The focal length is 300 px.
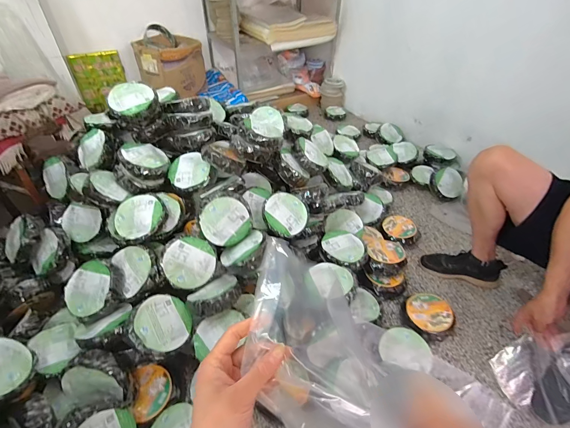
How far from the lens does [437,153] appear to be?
1588 mm

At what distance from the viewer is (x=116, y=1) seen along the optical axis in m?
1.832

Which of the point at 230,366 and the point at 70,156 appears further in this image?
the point at 70,156

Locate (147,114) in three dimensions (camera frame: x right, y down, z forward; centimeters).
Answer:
(-48.1, -34.8, 106.2)

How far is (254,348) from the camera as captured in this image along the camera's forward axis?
12.43 inches

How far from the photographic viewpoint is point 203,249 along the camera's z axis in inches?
36.46

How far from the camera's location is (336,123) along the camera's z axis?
2051 millimetres

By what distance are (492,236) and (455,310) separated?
28.0 cm

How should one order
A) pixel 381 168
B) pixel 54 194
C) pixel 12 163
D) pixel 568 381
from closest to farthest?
pixel 568 381 < pixel 12 163 < pixel 54 194 < pixel 381 168

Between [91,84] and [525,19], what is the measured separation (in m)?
2.229

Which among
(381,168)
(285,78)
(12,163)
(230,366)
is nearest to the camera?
(230,366)

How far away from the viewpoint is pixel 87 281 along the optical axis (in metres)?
0.870

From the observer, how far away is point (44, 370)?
2.516ft

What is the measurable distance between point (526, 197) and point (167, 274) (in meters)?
1.065

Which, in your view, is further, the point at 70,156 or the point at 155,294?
the point at 70,156

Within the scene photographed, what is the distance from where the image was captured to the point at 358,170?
1352 mm

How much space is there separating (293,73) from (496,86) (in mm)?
1291

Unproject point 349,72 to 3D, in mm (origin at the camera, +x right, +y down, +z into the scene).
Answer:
(434, -953, 2047)

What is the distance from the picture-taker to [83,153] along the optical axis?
3.739 ft

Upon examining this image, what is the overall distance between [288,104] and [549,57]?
4.769ft

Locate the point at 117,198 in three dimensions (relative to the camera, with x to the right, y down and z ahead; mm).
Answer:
(-539, -49, 981)

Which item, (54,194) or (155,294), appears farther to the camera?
(54,194)

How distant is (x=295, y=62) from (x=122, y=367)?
2.177 metres
